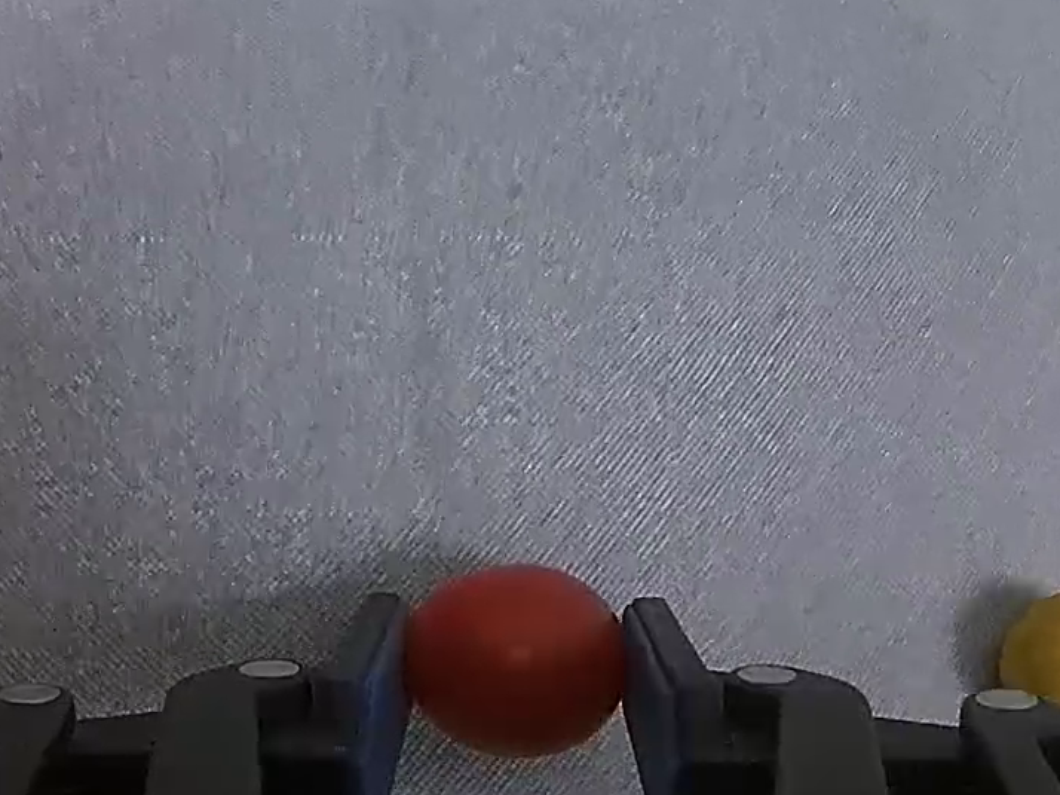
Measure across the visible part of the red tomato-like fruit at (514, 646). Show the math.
Actual size: about 2.5 cm
Edge pixels: (514, 565), (514, 755)
Size in pixels = 755 - 565 = 190 px
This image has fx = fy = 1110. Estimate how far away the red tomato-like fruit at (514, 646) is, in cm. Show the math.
Depth = focal length * actual size / size in pixels = 1110 * 2.5 / 190 = 14.6 cm
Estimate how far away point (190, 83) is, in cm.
20.9
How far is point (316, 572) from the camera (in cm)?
18.1
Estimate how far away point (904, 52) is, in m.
0.256
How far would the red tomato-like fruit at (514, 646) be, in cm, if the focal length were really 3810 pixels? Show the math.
Depth = focal length * actual size / size in pixels = 3810 * 2.5 / 190 = 50.1 cm
